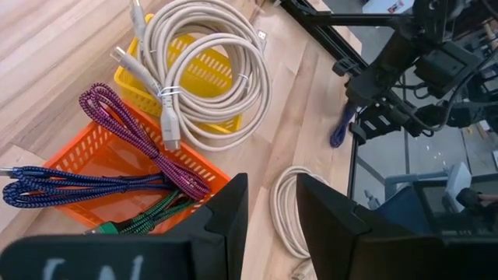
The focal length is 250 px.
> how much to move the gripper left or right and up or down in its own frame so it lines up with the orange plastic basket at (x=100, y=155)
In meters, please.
0.176 m to the left, then 0.052 m down
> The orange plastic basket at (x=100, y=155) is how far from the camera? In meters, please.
0.275 m
